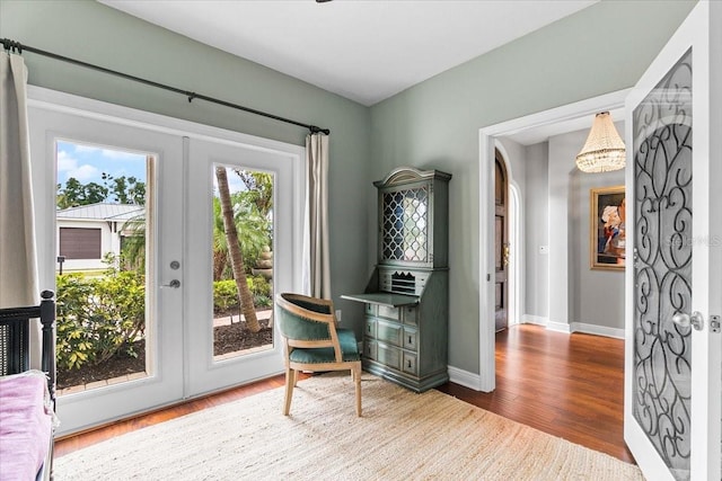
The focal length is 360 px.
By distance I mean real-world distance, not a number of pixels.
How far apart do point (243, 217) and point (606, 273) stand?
14.2ft

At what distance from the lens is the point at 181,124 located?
2.51 m

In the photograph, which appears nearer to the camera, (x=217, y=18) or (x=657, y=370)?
(x=657, y=370)

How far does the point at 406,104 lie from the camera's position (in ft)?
11.1

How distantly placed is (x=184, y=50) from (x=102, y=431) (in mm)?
2588

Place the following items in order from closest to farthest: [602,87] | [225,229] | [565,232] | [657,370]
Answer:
1. [657,370]
2. [602,87]
3. [225,229]
4. [565,232]

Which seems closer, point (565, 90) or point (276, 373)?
point (565, 90)

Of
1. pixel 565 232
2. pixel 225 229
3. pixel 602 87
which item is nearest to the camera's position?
pixel 602 87

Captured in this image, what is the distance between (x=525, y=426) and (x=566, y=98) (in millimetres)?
2128

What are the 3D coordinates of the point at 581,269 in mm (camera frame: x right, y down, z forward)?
(2890, 384, 4668)

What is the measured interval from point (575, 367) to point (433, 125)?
102 inches

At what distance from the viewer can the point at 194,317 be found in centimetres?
267

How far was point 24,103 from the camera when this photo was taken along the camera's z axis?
1865 mm

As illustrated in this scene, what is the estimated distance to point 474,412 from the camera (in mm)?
2424

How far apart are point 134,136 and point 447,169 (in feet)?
7.70

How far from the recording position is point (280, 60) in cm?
288

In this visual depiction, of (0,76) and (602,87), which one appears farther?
(602,87)

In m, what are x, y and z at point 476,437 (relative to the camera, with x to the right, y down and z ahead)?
(0.69, 1.17, 2.12)

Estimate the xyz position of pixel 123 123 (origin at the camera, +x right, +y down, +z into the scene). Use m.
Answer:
(-1.55, -0.77, 2.33)

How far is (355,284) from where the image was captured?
366cm

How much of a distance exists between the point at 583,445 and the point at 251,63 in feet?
11.5

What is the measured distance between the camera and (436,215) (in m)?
2.91

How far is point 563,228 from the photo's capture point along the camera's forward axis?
4.71m
